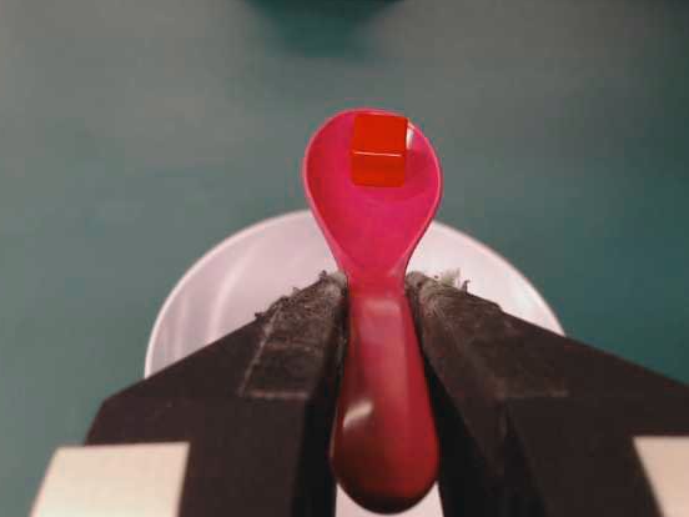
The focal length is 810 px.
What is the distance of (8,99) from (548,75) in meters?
0.335

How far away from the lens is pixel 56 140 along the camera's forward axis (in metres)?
0.452

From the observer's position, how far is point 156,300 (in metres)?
0.382

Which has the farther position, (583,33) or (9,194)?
(583,33)

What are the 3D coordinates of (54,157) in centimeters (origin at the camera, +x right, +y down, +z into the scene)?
(-15.8, -5.5, 44.2)

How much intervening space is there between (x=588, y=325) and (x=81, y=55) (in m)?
0.344

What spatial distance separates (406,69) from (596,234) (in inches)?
6.67

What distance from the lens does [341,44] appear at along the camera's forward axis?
1.760 ft

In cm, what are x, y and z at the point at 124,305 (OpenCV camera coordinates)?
(-10.3, 2.2, 37.8)

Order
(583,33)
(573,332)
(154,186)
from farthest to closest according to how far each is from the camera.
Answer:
(583,33), (154,186), (573,332)

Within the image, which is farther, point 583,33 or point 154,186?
point 583,33

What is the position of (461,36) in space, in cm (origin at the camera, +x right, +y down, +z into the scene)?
(7.9, -15.0, 55.3)

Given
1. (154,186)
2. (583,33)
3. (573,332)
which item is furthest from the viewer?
(583,33)

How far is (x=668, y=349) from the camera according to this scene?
0.385 metres

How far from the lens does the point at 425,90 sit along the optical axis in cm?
50.9

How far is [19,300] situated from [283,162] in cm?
15.9

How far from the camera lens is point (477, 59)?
1.762 feet

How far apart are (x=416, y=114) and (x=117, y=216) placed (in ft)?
0.618

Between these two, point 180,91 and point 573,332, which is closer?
point 573,332

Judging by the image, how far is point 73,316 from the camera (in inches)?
14.63

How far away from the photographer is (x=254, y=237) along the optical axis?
32.7cm

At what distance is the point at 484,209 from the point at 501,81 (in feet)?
0.396

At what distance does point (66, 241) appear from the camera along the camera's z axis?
40.2 centimetres
